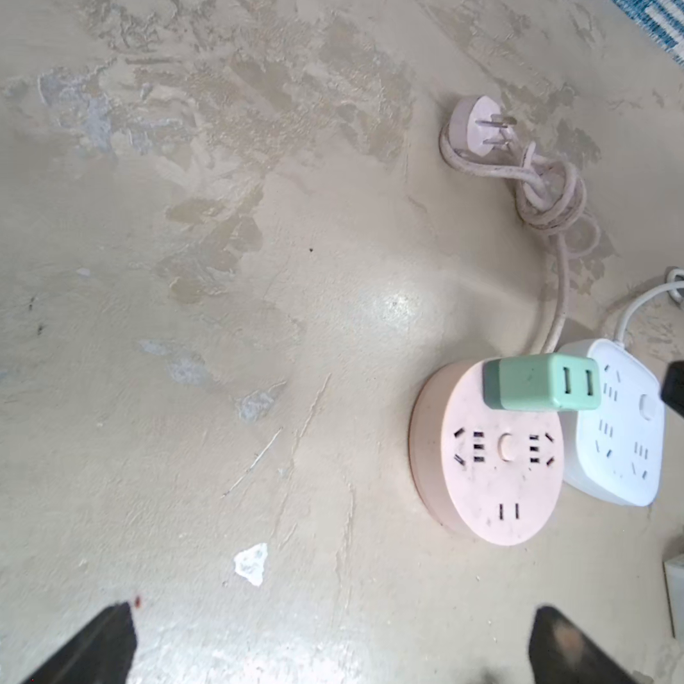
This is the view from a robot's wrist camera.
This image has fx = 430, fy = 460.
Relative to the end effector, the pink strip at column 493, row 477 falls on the right.
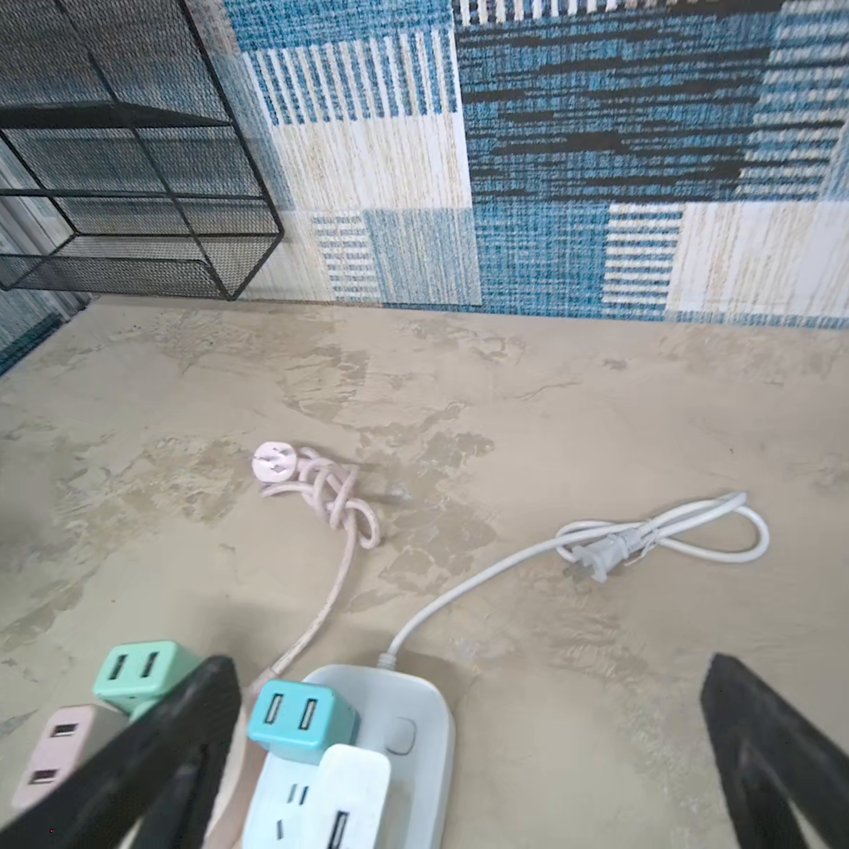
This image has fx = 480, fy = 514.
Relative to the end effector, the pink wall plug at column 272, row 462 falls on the left.
